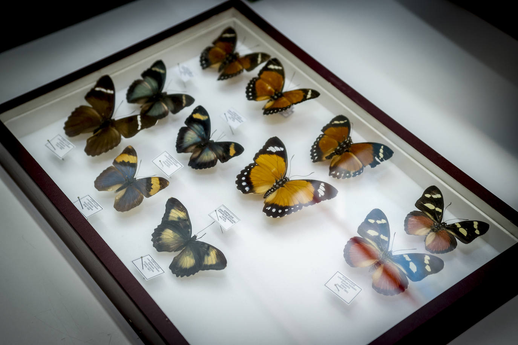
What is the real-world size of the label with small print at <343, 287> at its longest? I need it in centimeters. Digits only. 2
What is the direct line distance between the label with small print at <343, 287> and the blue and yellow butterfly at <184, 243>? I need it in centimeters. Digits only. 11
